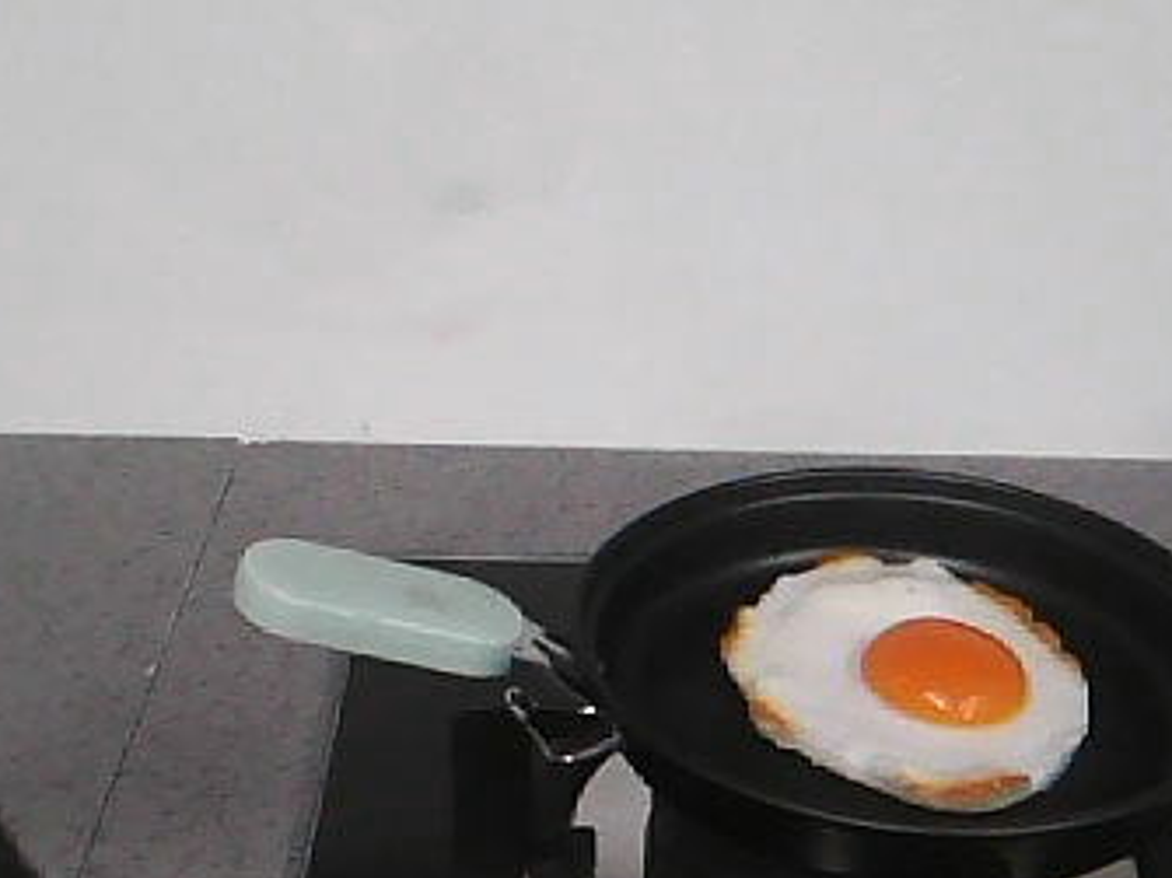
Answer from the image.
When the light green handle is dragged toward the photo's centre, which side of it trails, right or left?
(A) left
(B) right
(A)
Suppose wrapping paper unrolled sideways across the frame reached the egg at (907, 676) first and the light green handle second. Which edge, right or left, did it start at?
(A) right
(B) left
(A)
